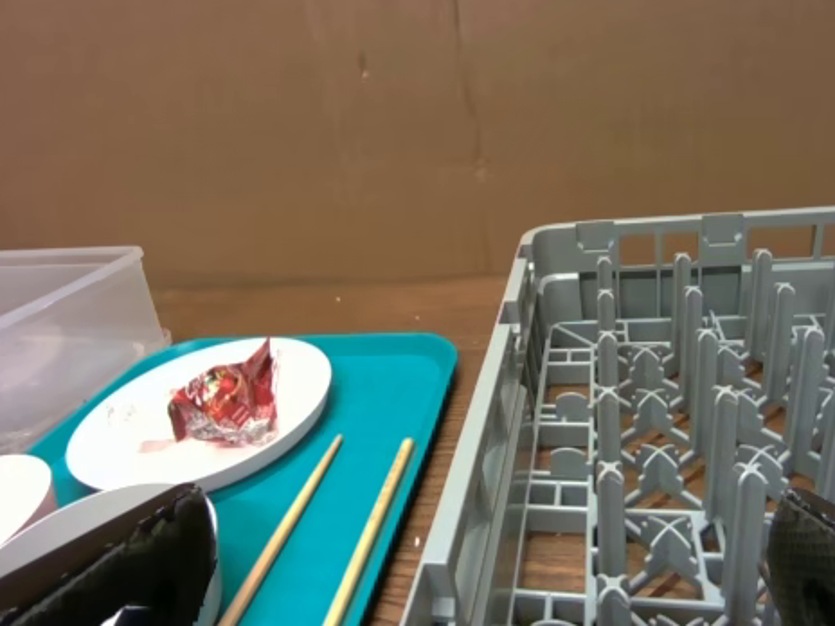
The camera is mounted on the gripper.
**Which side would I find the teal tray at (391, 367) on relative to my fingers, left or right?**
left

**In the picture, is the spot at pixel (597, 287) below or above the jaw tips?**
above

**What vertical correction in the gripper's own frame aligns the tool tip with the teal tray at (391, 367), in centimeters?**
18.2 down

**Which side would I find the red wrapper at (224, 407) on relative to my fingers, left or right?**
left

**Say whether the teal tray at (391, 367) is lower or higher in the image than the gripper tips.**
higher

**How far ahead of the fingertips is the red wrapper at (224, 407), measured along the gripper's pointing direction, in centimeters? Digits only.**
26.1

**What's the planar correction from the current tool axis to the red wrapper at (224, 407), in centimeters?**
18.3 to the left and 16.0 down

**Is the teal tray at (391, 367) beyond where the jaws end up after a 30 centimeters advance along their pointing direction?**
yes

